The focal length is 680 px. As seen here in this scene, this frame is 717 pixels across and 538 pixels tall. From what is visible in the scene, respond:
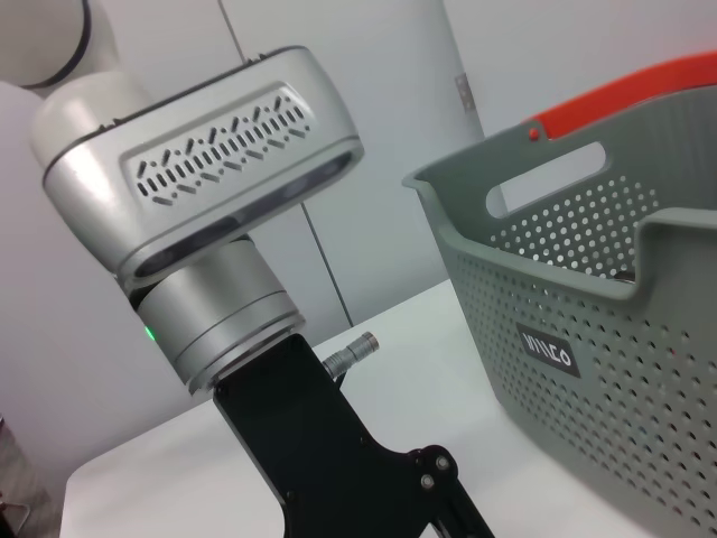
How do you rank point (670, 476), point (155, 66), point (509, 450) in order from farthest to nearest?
point (155, 66) > point (509, 450) > point (670, 476)

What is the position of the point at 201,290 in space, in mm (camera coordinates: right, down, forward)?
(-67, 8, 277)

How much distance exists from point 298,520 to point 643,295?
0.527 ft

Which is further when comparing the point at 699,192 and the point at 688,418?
the point at 699,192

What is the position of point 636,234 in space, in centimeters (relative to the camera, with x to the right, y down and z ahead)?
(9.8, -1.3, 24.7)

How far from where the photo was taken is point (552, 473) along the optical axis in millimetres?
452

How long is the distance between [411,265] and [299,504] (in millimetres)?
661

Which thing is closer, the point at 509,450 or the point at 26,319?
the point at 509,450

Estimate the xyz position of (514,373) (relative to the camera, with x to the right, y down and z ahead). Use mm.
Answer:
(99, 69, 454)

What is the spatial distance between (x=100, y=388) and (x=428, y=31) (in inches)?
23.26

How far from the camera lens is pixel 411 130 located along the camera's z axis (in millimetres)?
865

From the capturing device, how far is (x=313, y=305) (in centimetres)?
89.4

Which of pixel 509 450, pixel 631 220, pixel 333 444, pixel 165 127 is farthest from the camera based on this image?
pixel 631 220

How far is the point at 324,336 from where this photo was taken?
90.6cm

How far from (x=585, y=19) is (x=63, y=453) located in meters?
0.755

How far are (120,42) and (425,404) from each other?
0.522 meters

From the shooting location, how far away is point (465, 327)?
71.9 cm

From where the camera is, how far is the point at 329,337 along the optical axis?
2.983 ft

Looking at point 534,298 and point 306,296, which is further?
point 306,296

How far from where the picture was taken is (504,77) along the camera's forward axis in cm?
77.8

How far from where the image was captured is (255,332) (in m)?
0.279

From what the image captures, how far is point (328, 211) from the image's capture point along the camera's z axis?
2.862ft

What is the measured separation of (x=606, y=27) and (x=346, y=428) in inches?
19.08
